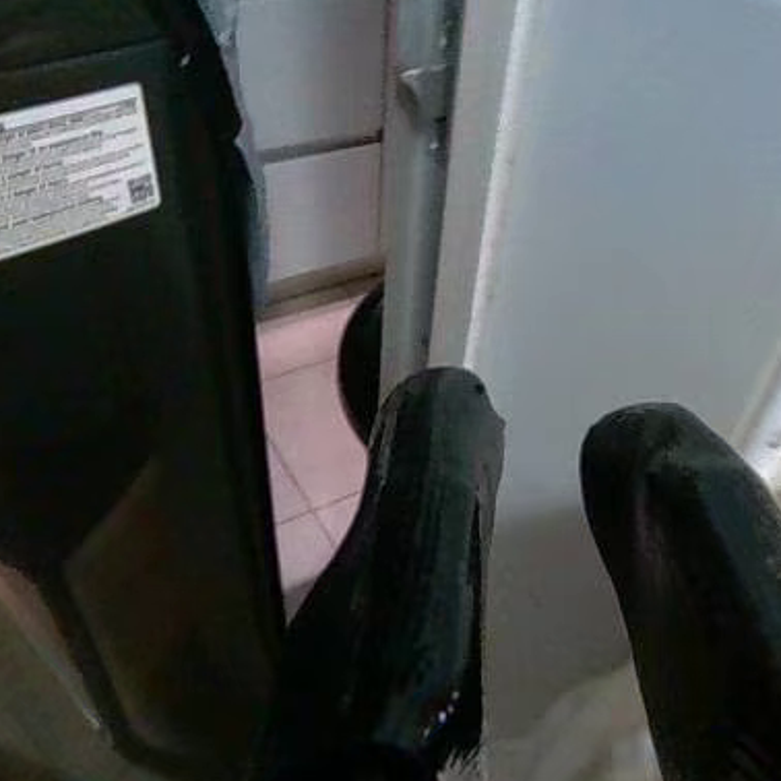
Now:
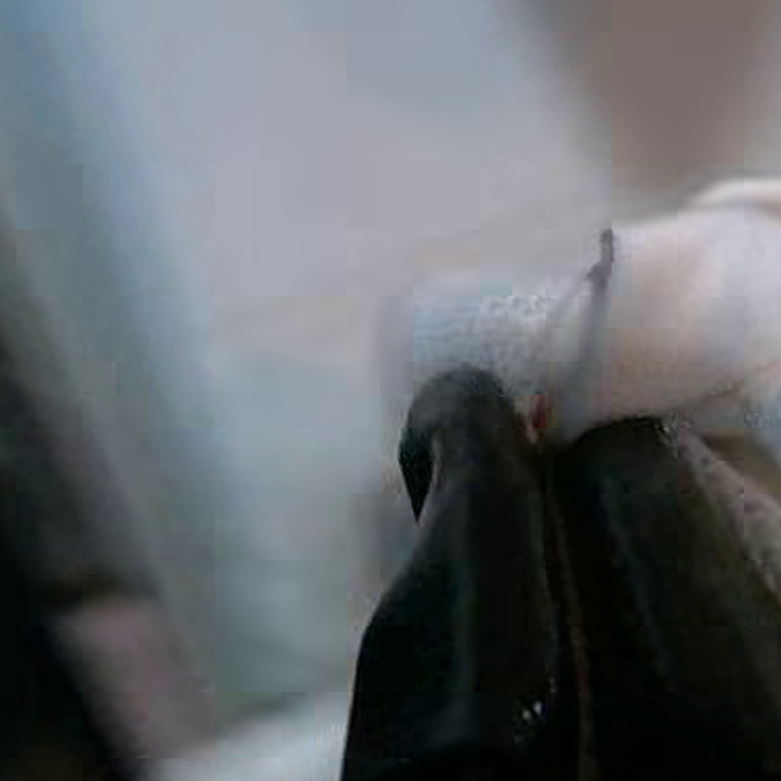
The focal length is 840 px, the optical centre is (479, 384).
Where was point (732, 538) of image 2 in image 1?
on the gripper
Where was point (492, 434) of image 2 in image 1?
on the gripper
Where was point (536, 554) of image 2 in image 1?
on the gripper
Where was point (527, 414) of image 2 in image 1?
moved
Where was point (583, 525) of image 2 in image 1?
on the gripper
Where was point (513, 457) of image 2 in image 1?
on the gripper
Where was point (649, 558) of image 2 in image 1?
on the gripper
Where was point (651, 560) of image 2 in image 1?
on the gripper
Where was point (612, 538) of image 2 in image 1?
on the gripper
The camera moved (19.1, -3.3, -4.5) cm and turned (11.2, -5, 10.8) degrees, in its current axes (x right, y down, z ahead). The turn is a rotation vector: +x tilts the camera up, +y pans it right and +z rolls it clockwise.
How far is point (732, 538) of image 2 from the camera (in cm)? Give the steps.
Same point in image 1: it moves with the camera, so can't triangulate
Depth by eye ≈ 6.6 cm
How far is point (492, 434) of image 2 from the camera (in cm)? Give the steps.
Same point in image 1: it moves with the camera, so can't triangulate
Depth by eye ≈ 7.6 cm
